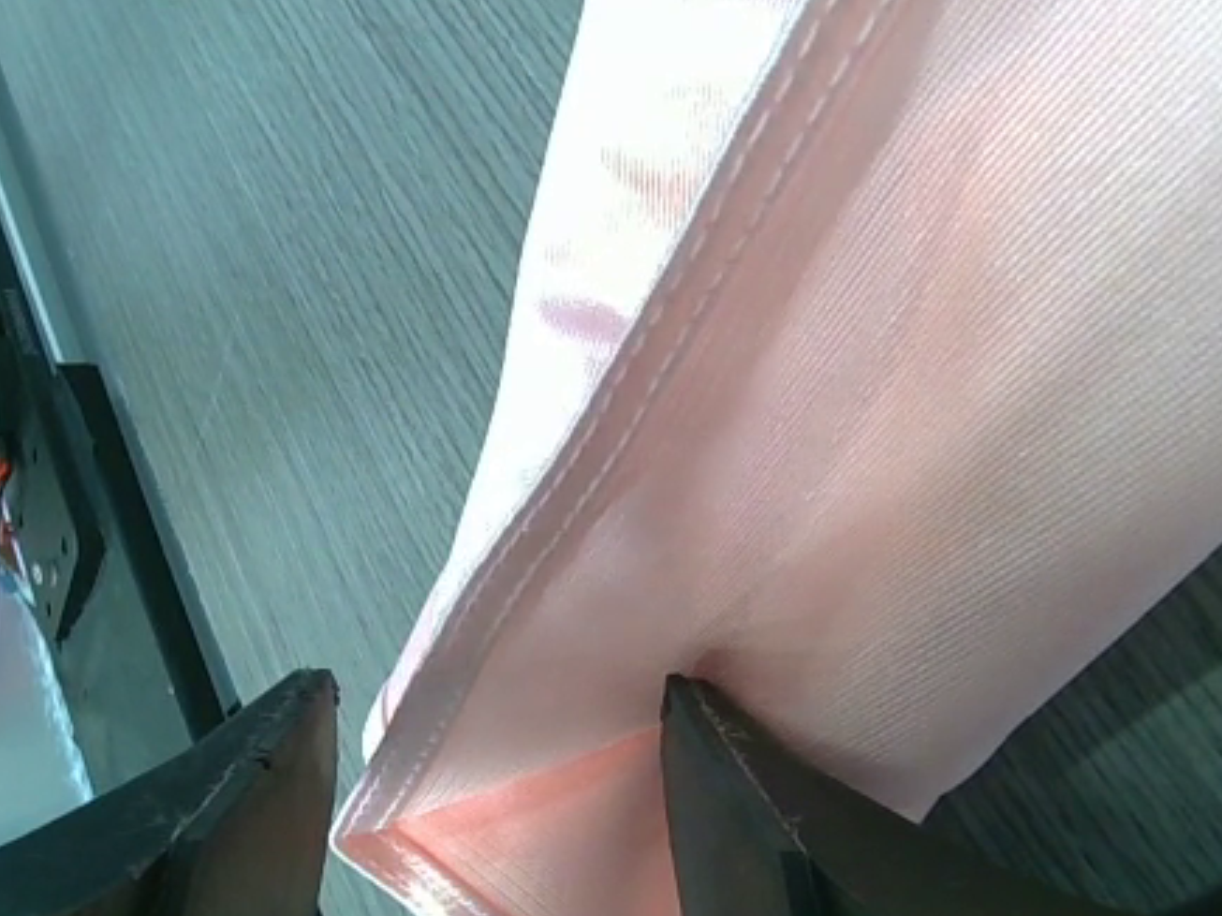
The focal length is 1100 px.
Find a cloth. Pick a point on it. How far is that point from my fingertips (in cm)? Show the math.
Where the fingertips would meet: at (494, 702), depth ≈ 14.9 cm
Cloth: at (970, 248), depth ≈ 10.0 cm
Forward = object depth − fingertip depth = 10.0 − 14.9 = -4.9 cm
Right of the fingertips ≈ 4.4 cm
Down from the fingertips ≈ -4.7 cm
Total distance = √(forward² + right² + down²) = √((-4.9)² + 4.4² + (-4.7)²) = 8.1 cm
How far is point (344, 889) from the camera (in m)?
0.26
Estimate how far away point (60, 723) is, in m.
0.44
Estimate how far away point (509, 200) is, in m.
0.17
